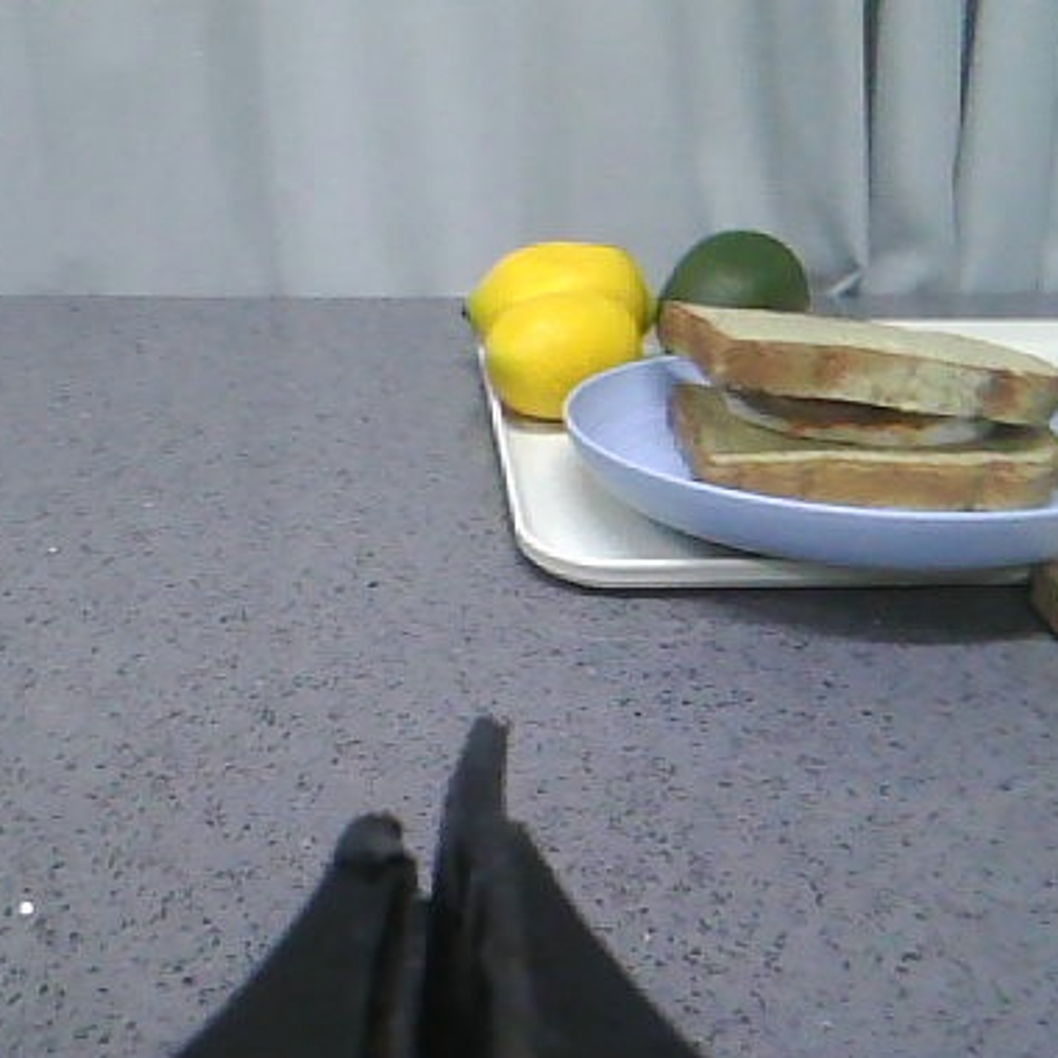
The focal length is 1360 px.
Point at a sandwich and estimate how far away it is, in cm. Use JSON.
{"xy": [842, 410], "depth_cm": 50.9}
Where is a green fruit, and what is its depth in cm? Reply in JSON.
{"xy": [730, 265], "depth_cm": 64.1}
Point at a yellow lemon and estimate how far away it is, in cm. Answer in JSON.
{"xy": [549, 265], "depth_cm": 64.2}
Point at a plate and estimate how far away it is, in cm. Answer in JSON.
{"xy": [619, 416], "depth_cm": 58.1}
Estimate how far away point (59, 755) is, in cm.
39.9
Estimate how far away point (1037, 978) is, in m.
0.327
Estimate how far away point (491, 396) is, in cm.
62.3
